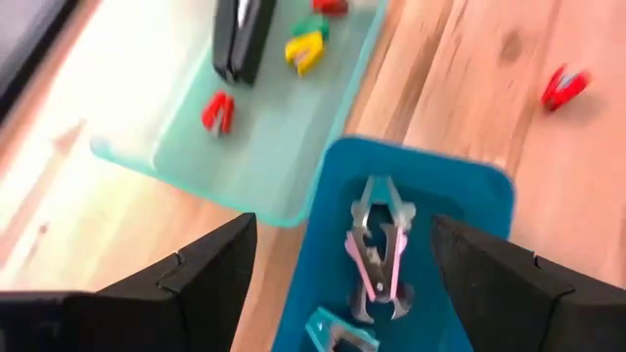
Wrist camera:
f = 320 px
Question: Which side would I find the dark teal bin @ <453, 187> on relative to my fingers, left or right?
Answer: Easy: right.

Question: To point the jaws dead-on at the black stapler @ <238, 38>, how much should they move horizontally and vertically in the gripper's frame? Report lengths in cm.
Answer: Move the gripper 8.6 cm left and 7.9 cm up.

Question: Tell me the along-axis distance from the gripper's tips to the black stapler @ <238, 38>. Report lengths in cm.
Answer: 23.8 cm or so.

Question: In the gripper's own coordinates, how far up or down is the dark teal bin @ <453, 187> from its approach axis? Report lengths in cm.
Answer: For the arm to point straight at the dark teal bin @ <453, 187>, its up/down shift in the end effector's frame is 3.6 cm down.

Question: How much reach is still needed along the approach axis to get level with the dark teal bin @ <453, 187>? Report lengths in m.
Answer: I'd say 0.137 m.

